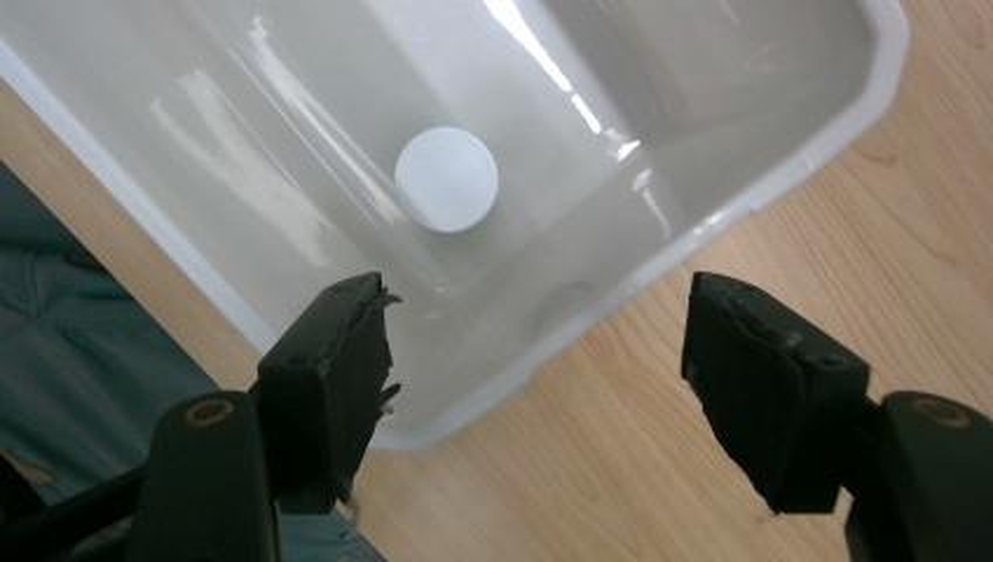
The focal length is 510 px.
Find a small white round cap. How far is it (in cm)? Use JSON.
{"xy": [448, 179], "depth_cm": 19.7}
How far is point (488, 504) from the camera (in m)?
0.294
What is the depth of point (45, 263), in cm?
37.9
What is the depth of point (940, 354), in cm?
27.1
